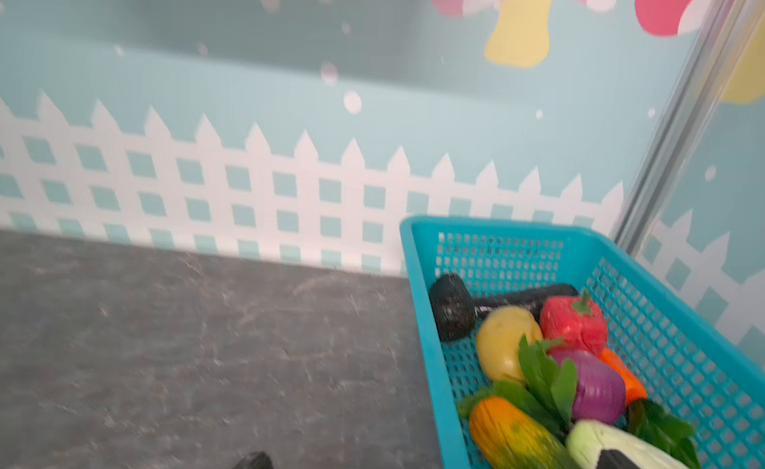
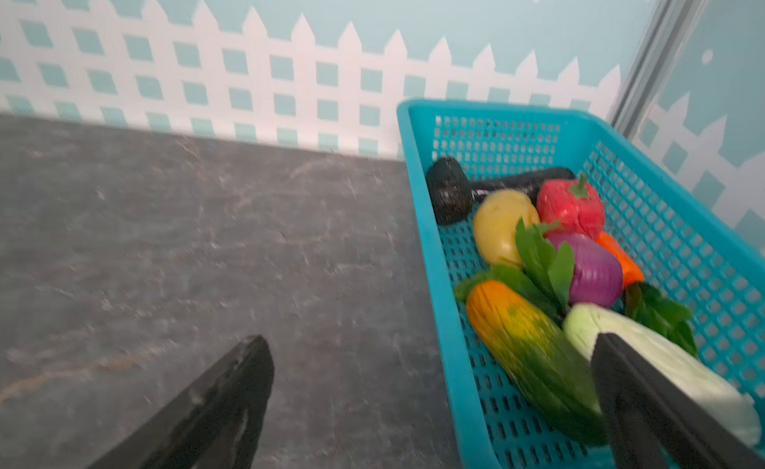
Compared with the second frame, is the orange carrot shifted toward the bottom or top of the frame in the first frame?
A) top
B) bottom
B)
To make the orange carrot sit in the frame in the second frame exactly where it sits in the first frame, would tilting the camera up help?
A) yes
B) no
A)
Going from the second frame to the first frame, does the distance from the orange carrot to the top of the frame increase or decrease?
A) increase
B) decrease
A)
